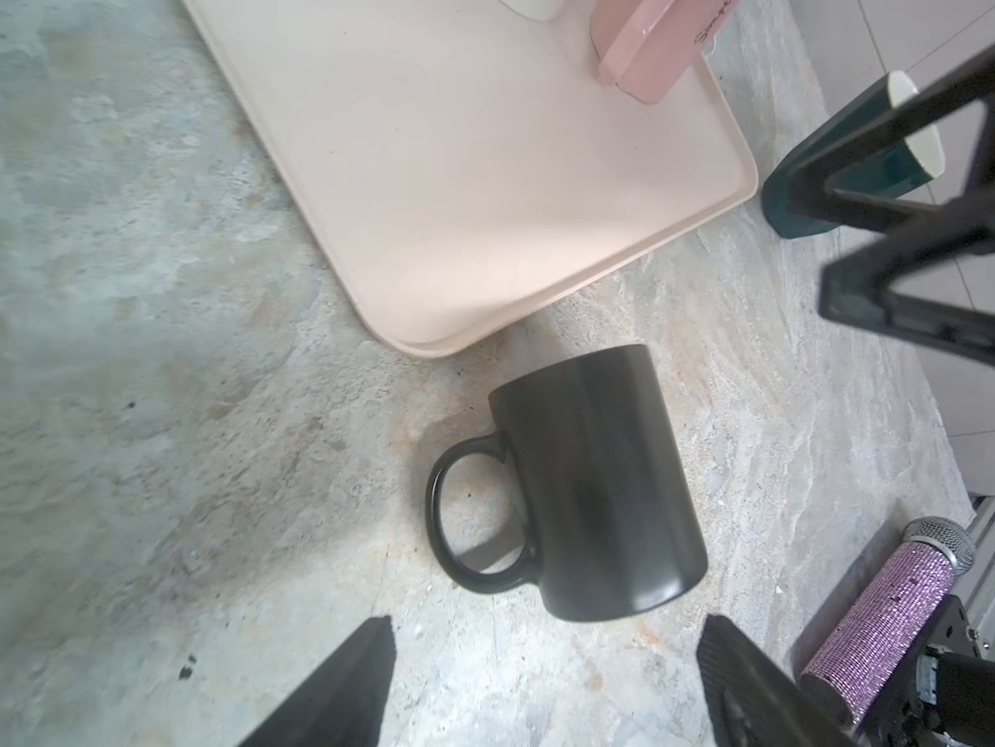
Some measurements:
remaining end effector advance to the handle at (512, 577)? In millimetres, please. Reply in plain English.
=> The fingertips would draw even with the handle at (512, 577) after a forward move of 71 mm.
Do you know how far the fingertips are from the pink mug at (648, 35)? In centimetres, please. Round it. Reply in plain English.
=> Right now, the pink mug at (648, 35) is 35 cm from the gripper tips.
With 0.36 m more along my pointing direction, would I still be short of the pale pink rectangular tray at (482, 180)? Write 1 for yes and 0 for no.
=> 0
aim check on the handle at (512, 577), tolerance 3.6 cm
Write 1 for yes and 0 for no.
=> 0
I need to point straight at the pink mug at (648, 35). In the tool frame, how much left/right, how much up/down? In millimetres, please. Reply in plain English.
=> The alignment correction needed for the pink mug at (648, 35) in the gripper's own frame is 69 mm to the right and 164 mm up.
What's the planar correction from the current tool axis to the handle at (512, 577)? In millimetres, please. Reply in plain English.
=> The sideways and vertical offset from the gripper's axis to the handle at (512, 577) is 18 mm to the left and 68 mm down.
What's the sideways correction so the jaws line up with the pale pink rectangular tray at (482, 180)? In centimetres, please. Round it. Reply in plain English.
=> The left/right displacement of the pale pink rectangular tray at (482, 180) relative to the tool tip is 4 cm to the left.
